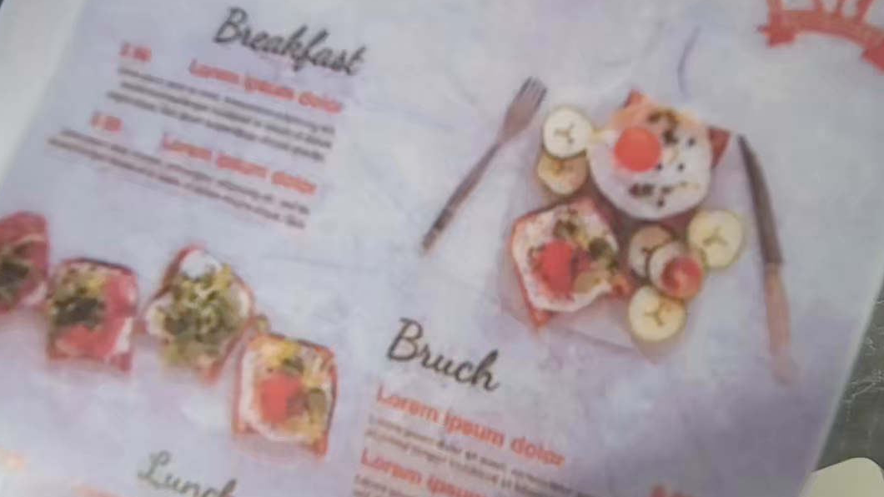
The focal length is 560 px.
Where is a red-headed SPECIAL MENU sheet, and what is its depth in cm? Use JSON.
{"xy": [423, 268], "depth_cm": 9.0}
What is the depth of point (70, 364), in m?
0.098
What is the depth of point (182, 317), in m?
0.095
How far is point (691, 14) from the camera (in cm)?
8.7
